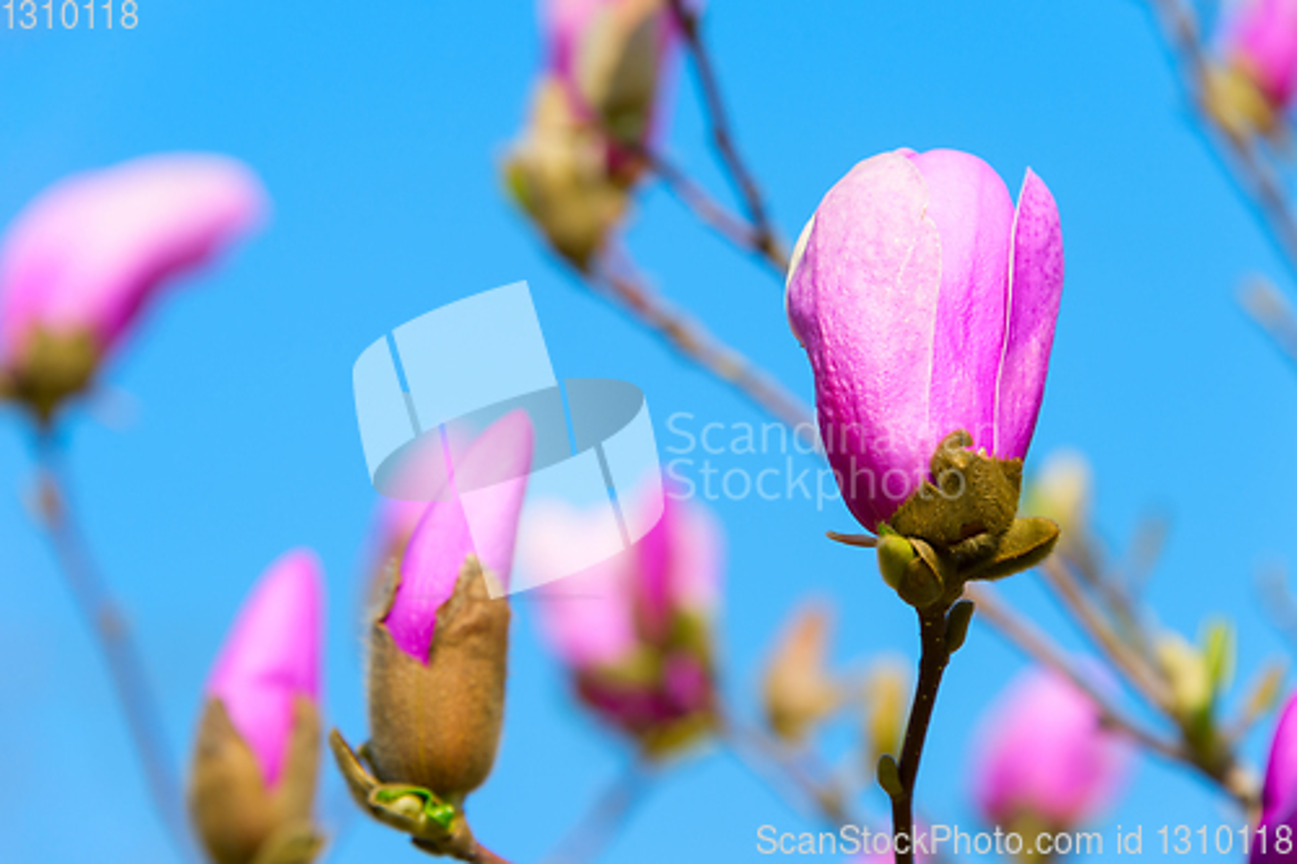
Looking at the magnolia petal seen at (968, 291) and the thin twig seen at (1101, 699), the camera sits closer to the magnolia petal.
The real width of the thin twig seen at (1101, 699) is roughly 0.3 cm.
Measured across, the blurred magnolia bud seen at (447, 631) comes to 2.1 cm.
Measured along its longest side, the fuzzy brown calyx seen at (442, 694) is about 3.6 cm.
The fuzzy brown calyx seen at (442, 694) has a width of 2.2 cm.
